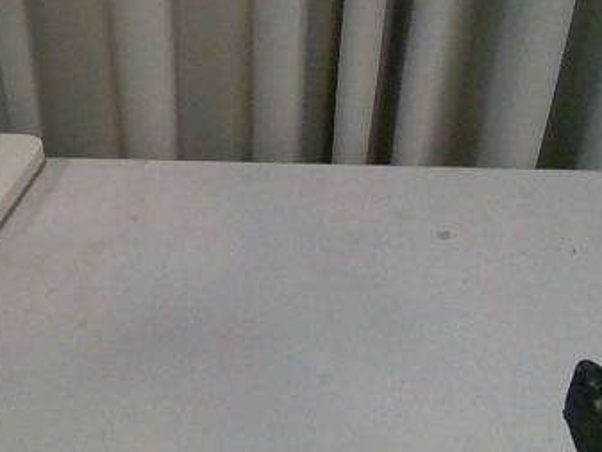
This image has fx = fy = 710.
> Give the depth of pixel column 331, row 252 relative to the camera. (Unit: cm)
44.0 cm
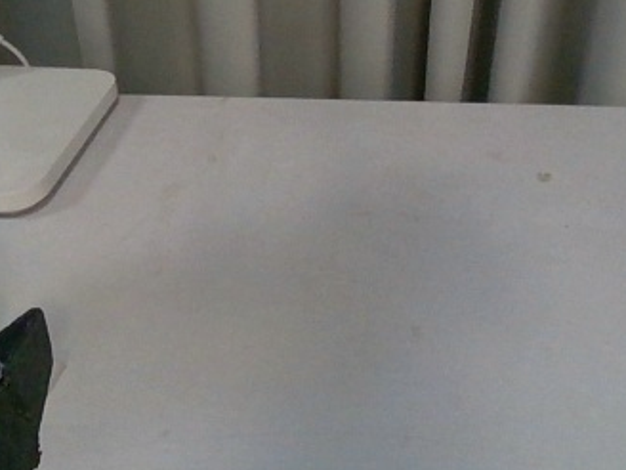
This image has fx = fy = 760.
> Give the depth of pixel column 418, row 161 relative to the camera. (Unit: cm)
46.6 cm
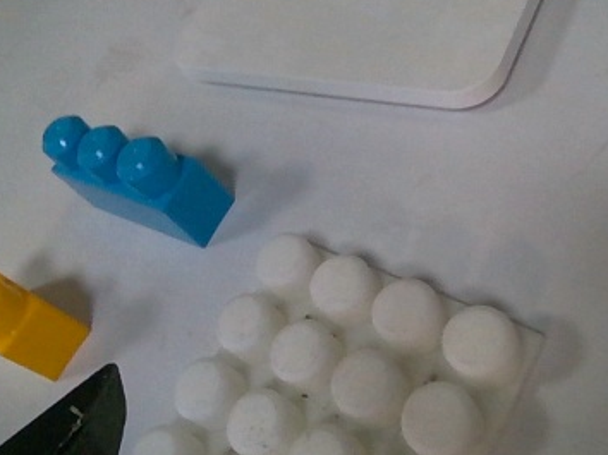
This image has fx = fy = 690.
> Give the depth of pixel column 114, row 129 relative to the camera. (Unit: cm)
34.9 cm
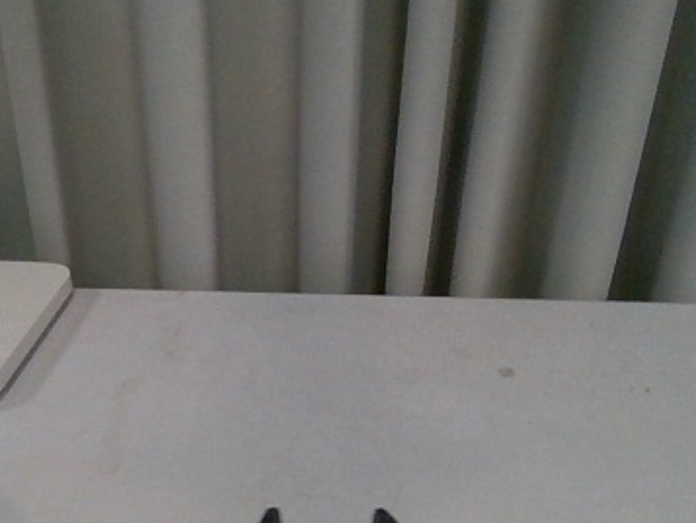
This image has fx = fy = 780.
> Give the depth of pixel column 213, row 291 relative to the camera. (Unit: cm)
58.3 cm
